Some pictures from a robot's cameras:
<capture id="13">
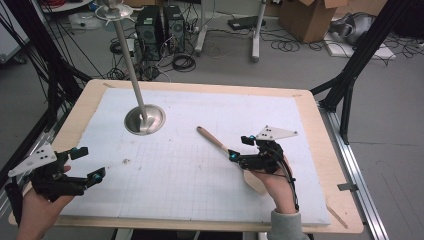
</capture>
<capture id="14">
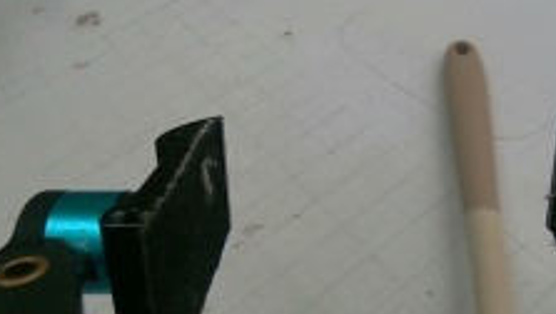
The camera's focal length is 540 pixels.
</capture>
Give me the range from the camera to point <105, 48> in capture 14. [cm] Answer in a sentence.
The camera's distance to point <105, 48> in capture 14 comes out to 37.2 centimetres.
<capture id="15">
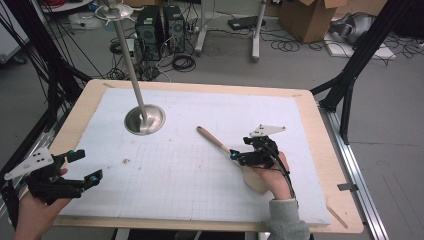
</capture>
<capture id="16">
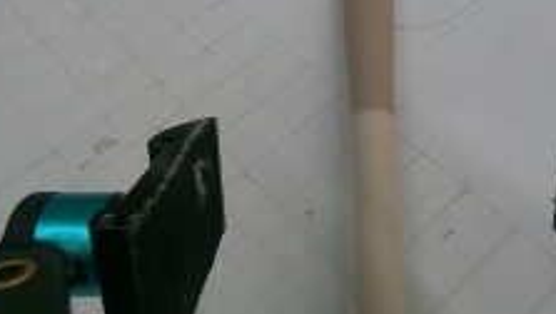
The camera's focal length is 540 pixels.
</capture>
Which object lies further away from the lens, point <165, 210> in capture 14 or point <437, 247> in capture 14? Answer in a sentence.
Of point <165, 210> in capture 14 and point <437, 247> in capture 14, the more distant from the viewpoint is point <437, 247> in capture 14.
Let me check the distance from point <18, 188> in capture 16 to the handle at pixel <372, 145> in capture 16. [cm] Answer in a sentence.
The straight-line distance between point <18, 188> in capture 16 and the handle at pixel <372, 145> in capture 16 is 12.8 centimetres.
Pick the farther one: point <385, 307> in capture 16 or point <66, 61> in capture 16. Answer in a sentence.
Of point <385, 307> in capture 16 and point <66, 61> in capture 16, the one farther from the camera is point <66, 61> in capture 16.
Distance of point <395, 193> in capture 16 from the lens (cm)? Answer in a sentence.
Judging by eye, point <395, 193> in capture 16 is 17.3 centimetres from the camera.
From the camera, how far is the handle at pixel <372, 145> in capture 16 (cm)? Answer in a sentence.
Looking through the camera, the handle at pixel <372, 145> in capture 16 is about 17.8 centimetres away.
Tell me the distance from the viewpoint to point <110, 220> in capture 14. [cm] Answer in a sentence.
From where the picture was taken, point <110, 220> in capture 14 is about 7.2 centimetres away.
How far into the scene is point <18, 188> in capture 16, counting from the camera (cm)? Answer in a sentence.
The estimated depth of point <18, 188> in capture 16 from the camera is 20.5 centimetres.
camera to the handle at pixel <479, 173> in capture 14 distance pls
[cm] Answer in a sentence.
Judging by eye, the handle at pixel <479, 173> in capture 14 is 22.1 centimetres from the camera.
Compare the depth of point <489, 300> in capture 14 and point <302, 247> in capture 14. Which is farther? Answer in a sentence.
Of point <489, 300> in capture 14 and point <302, 247> in capture 14, the more distant from the viewpoint is point <302, 247> in capture 14.
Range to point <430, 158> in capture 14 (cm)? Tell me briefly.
The depth of point <430, 158> in capture 14 is 25.4 centimetres.
